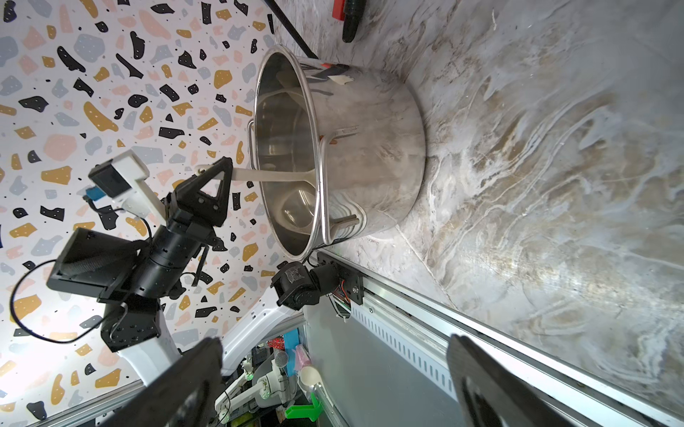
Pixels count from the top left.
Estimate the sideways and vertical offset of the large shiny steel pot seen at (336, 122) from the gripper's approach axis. It's 0.3 cm left and 5.5 cm up in the gripper's frame.
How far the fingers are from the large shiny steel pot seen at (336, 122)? It's 20.2 cm.
